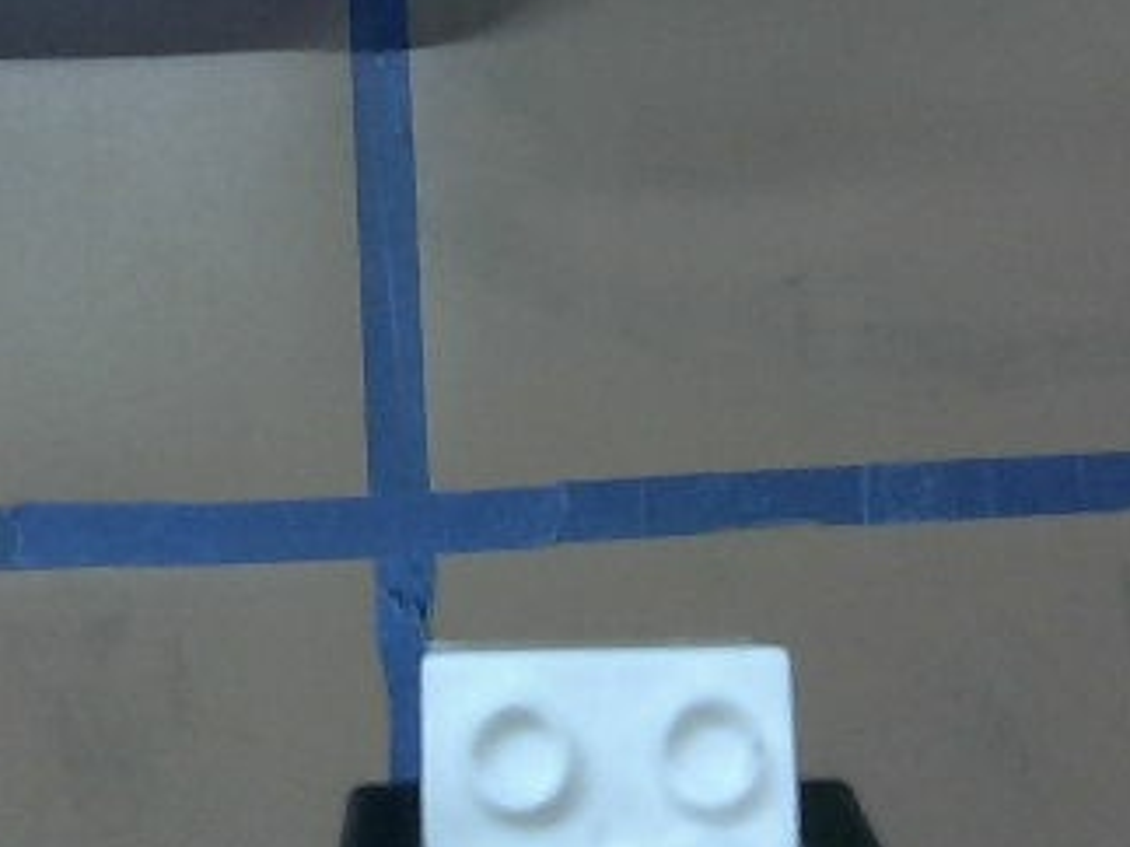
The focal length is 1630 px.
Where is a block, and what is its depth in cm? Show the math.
Pixel: (606, 789)
Edge pixels: (423, 846), (794, 842)
Size in the image = sqrt((794 - 423)^2 + (846 - 842)^2) = 371 px
Actual size: about 3.2 cm
Depth = focal length * actual size / size in the image = 1630 * 3.2 / 371 = 14.1 cm
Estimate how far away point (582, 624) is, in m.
0.264
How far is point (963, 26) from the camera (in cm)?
28.5
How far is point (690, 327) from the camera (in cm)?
27.3
